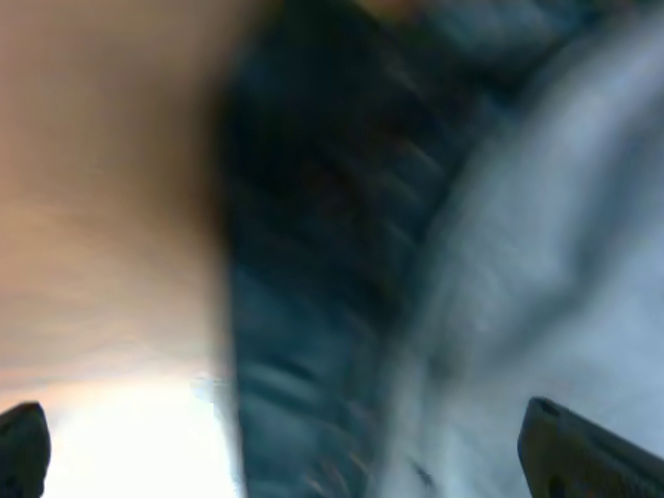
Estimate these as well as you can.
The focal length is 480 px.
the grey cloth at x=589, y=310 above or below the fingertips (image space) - Above
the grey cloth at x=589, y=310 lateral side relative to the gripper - Right
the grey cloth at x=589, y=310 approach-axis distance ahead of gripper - 0.12 m
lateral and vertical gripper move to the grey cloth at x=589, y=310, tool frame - Right 0.14 m, down 0.04 m
